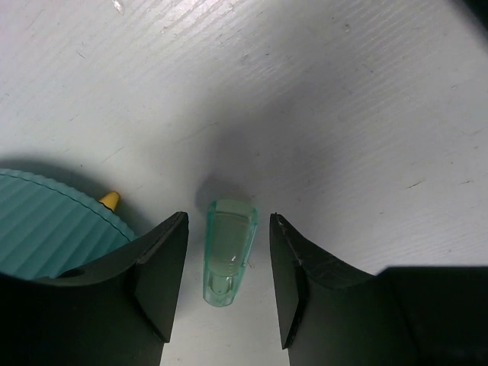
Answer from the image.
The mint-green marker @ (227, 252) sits 31 mm from the gripper's fingertips.
